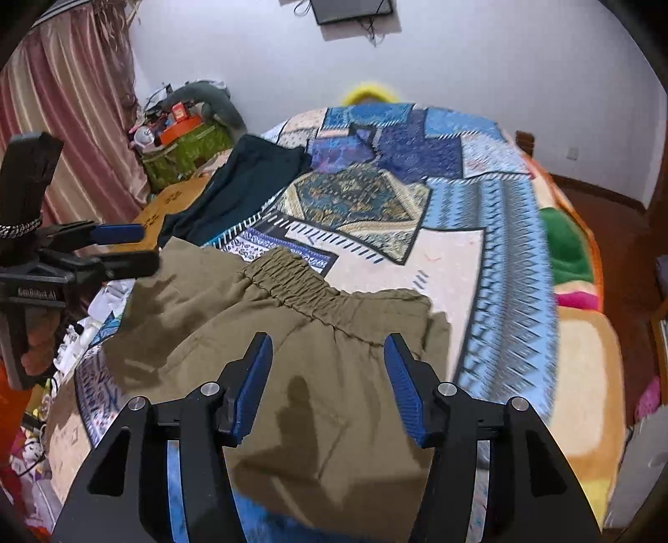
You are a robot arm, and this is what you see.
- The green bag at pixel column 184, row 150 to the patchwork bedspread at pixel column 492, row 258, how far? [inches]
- 64.2 inches.
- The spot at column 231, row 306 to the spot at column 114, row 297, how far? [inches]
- 21.0 inches.
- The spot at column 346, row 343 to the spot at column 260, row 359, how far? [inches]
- 3.9 inches.
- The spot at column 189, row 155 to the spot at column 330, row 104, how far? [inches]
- 35.2 inches.
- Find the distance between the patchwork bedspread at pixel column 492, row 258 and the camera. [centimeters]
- 25.2 centimeters.
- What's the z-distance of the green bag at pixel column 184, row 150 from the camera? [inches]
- 49.3 inches.
